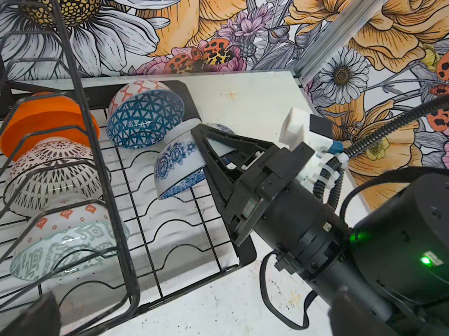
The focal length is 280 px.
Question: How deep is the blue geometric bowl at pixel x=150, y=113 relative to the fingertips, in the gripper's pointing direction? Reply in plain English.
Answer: Depth-wise, along the approach, the blue geometric bowl at pixel x=150, y=113 lies in front of the fingers by 307 millimeters.

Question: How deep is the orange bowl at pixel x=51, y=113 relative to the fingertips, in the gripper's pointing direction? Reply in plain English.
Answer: Depth-wise, along the approach, the orange bowl at pixel x=51, y=113 lies in front of the fingers by 238 millimeters.

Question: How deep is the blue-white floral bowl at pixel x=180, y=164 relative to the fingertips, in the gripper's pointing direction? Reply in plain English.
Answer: Depth-wise, along the approach, the blue-white floral bowl at pixel x=180, y=164 lies in front of the fingers by 181 millimeters.

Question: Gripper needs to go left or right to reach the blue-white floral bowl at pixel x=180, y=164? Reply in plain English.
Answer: Relative to the end effector, the blue-white floral bowl at pixel x=180, y=164 falls on the left.

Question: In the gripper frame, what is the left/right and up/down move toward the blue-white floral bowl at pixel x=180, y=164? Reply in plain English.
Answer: The in-plane displacement from the gripper axis to the blue-white floral bowl at pixel x=180, y=164 amounts to 13 millimeters to the left and 45 millimeters down.

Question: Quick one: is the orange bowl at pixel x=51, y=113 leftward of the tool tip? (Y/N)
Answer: Y

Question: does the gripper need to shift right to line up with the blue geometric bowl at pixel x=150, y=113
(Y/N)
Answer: N

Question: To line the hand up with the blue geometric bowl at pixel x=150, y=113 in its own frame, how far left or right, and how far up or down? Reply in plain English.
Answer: In gripper coordinates, pointing the fingers straight at the blue geometric bowl at pixel x=150, y=113 calls for a shift of 60 millimeters to the left and 39 millimeters down.

